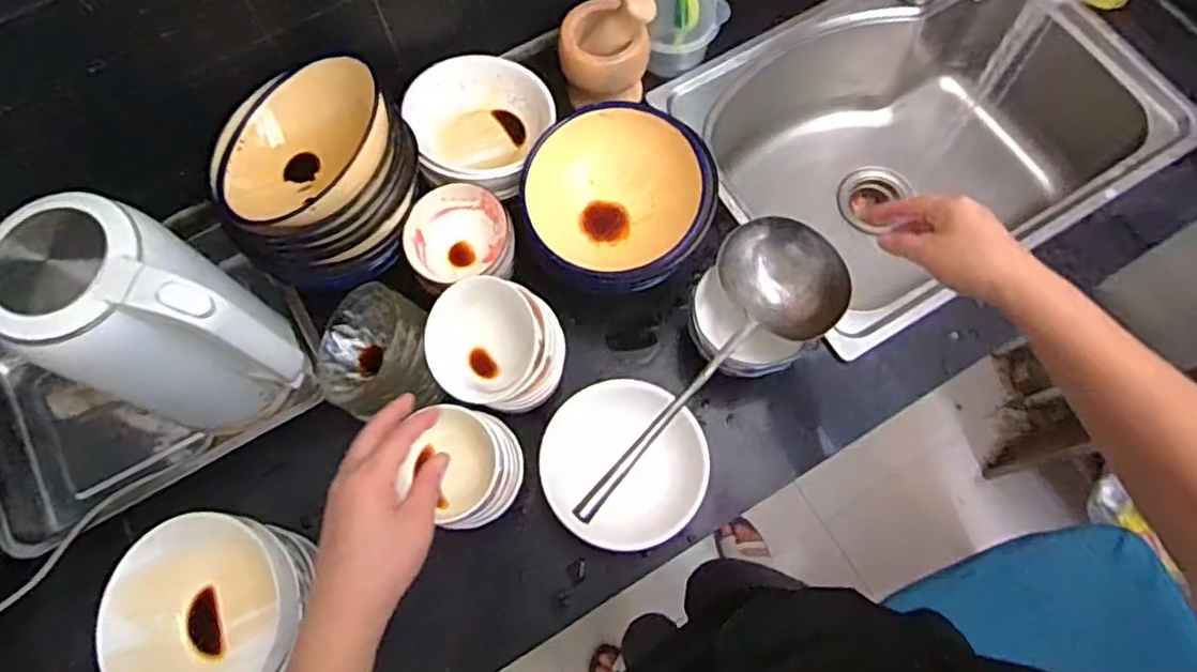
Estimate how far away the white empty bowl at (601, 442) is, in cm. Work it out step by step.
Endpoints: (624, 377), (624, 552)
Real span ≈ 17.6 cm
Apparent span = 552 - 377 = 175 px
Focal length ≈ 700 px
Depth = focal length × real span / apparent span = 700 × 17.6 / 175 = 70.4 cm
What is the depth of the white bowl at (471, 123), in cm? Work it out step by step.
Endpoints: (401, 115), (556, 115)
Real span ≈ 17.7 cm
Apparent span = 556 - 401 = 155 px
Depth = focal length × real span / apparent span = 700 × 17.7 / 155 = 79.9 cm
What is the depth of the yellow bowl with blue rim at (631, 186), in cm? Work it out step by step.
Endpoints: (521, 197), (717, 197)
Real span ≈ 20.8 cm
Apparent span = 717 - 521 = 196 px
Depth = focal length × real span / apparent span = 700 × 20.8 / 196 = 74.3 cm
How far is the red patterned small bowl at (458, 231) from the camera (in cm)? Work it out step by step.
Endpoints: (401, 239), (515, 239)
Real span ≈ 12.2 cm
Apparent span = 515 - 401 = 114 px
Depth = focal length × real span / apparent span = 700 × 12.2 / 114 = 74.9 cm
